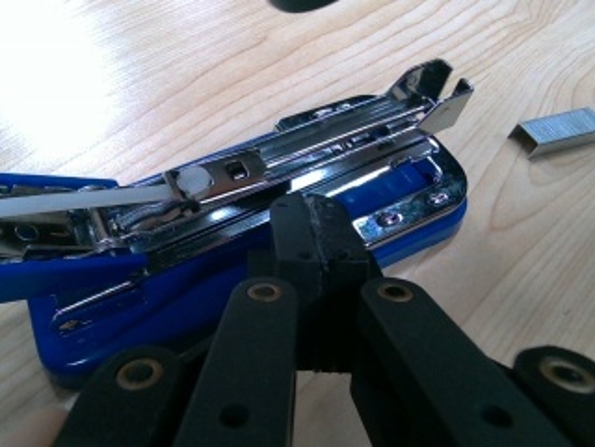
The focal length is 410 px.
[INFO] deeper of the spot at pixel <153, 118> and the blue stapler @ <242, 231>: the spot at pixel <153, 118>
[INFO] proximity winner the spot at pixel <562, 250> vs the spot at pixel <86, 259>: the spot at pixel <86, 259>
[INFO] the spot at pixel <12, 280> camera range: 64 mm
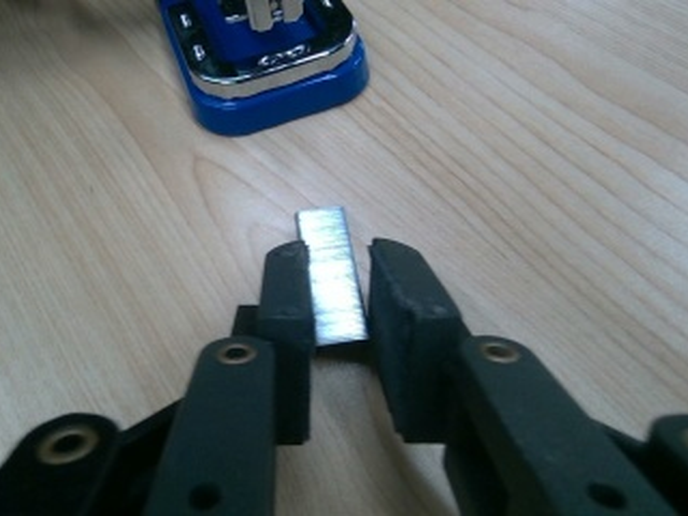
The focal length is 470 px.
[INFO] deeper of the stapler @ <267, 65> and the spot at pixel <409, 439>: the stapler @ <267, 65>
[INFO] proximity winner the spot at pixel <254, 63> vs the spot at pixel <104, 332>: the spot at pixel <104, 332>
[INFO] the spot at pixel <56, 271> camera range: 116 mm
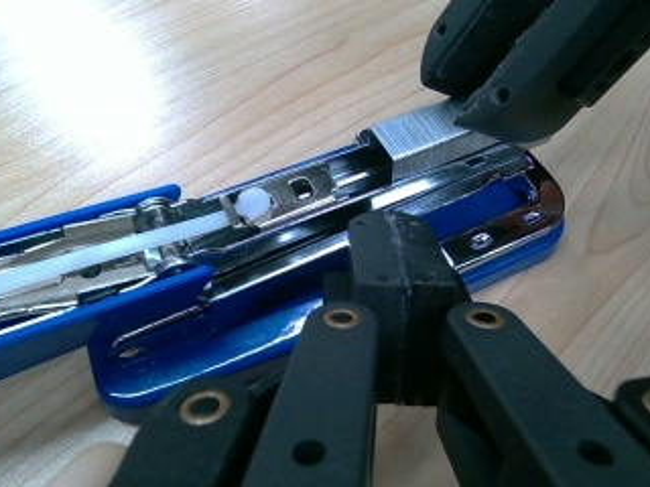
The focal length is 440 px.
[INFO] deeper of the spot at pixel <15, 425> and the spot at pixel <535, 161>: the spot at pixel <535, 161>
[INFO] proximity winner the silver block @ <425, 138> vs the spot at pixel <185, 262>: the spot at pixel <185, 262>
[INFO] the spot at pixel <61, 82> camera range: 166 mm
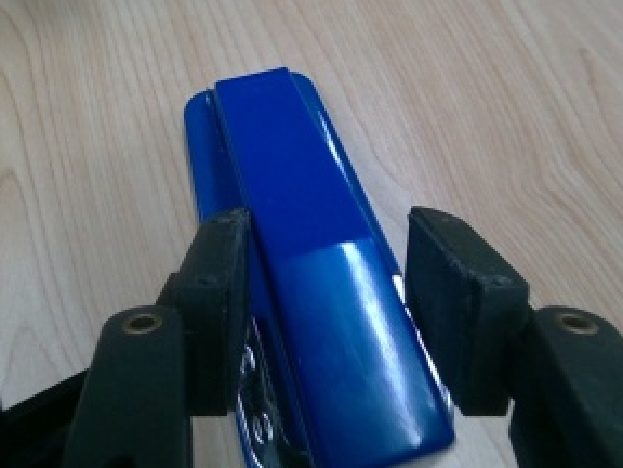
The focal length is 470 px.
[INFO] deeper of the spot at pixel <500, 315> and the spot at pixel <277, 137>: the spot at pixel <277, 137>
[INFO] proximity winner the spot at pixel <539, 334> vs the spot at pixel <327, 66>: the spot at pixel <539, 334>
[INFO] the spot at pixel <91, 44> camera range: 188 mm
